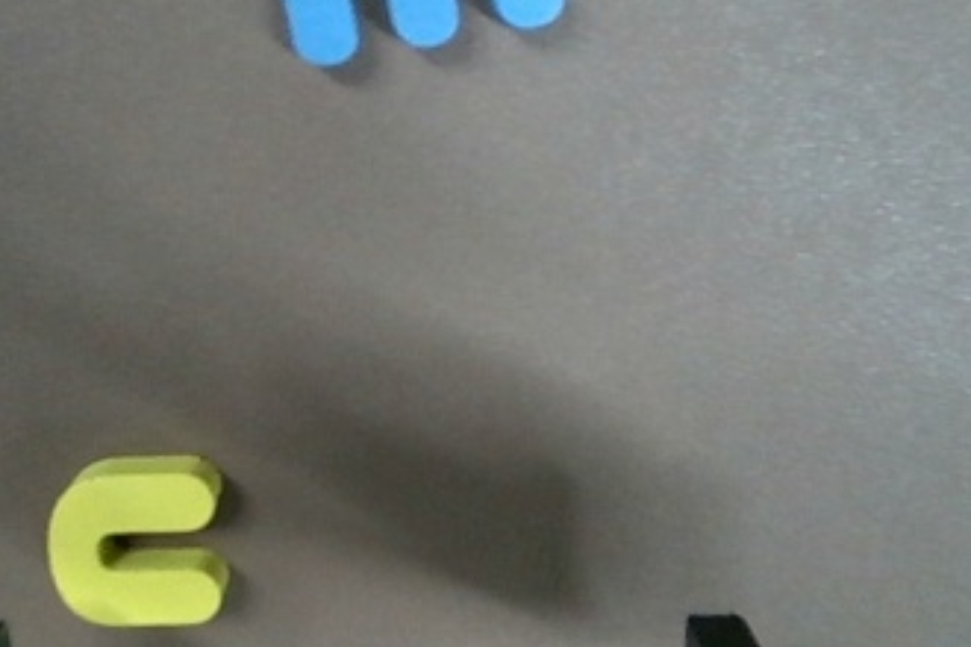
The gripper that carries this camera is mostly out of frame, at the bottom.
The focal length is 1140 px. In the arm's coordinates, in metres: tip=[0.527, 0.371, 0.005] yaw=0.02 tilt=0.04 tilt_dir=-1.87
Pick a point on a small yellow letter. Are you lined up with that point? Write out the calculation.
Small yellow letter: pixel (80, 548)
Spot straight below the gripper: (355, 606)
Gap right in the picture ≈ -0.039 m
Gap up in the picture ≈ 0.013 m
Picture right, in the arm's axes = (cos(yaw), sin(yaw)) = (cos(0.02), sin(0.02)) = (1.000, 0.020)
Picture up, in the arm's axes = (-sin(yaw), cos(yaw)) = (-0.020, 1.000)
Move = gap right · picture right + gap up · picture up = -0.039 · (1.000, 0.020) + 0.013 · (-0.020, 1.000) = (-0.039, 0.012) m
Target = tip + move = (0.527, 0.371) + (-0.039, 0.012) = (0.488, 0.383) m
Length of the move = √((-0.039)² + 0.012²) = 0.041 m
Lined up (within 0.02 m)? 0.041 ≥ 0.02, so no
